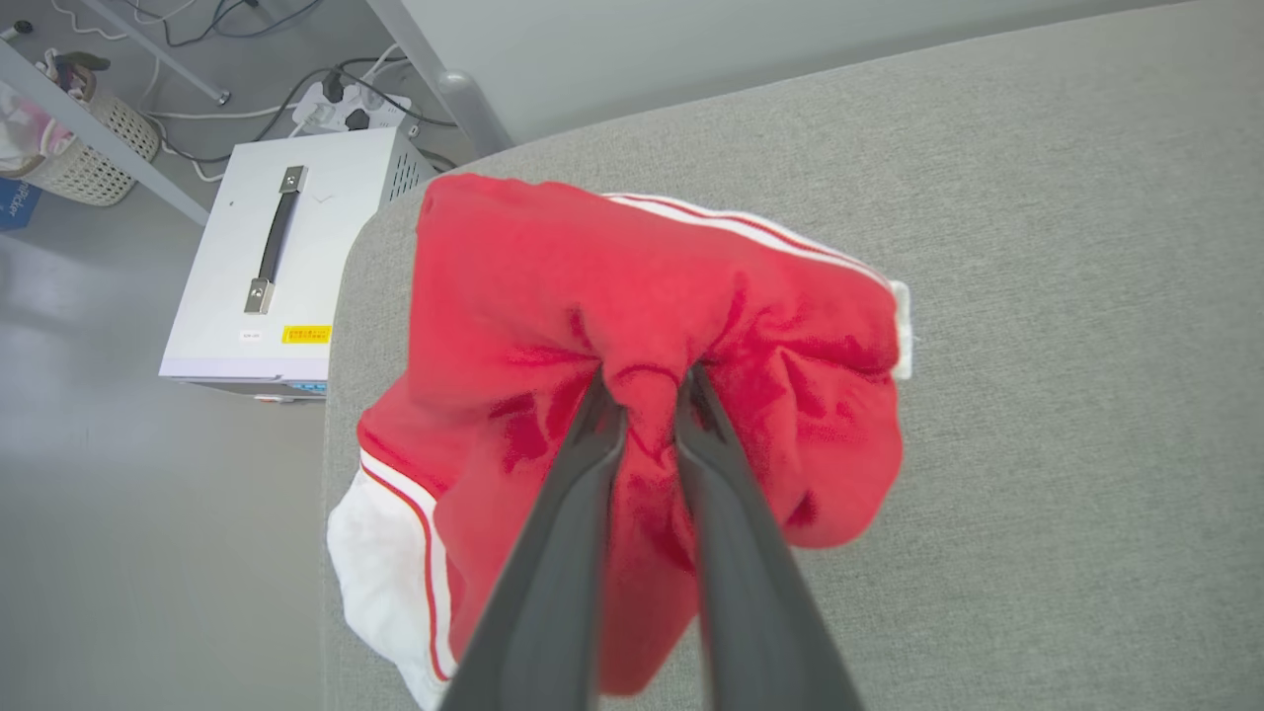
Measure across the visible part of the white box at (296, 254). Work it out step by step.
Actual span ≈ 35.3 cm
Opposite edges: (243, 388), (345, 132)
Apparent span = √((345 - 243)² + (388 - 132)²) = 276 px
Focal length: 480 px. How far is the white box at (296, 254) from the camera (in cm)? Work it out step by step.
Distance = focal length · actual span / apparent span = 480 · 35.3 / 276 = 61.4 cm
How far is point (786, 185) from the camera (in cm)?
27.7
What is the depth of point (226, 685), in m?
0.655
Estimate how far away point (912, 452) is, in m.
0.220
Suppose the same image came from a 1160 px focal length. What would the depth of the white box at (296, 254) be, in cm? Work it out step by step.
Distance = focal length · actual span / apparent span = 1160 · 35.3 / 276 = 148.4 cm
